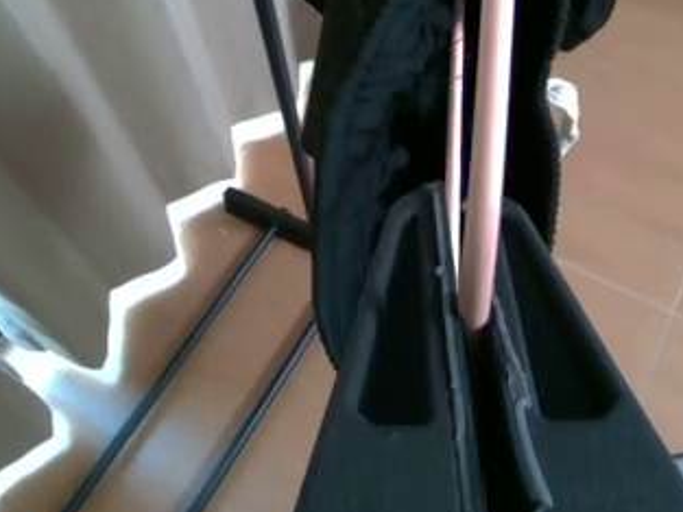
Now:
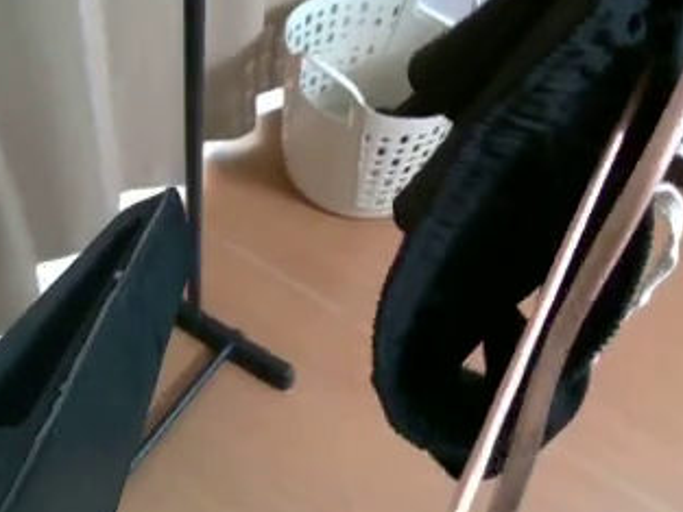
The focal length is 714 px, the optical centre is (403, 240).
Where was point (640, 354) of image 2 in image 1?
out of view
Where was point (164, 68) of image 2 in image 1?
out of view
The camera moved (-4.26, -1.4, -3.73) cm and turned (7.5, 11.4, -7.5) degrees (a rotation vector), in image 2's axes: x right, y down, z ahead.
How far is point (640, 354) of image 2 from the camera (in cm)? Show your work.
In image 1: out of view, so can't triangulate
Estimated depth ≈ 144.5 cm
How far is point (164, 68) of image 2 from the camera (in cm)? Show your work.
In image 1: out of view, so can't triangulate
Estimated depth ≈ 107.3 cm
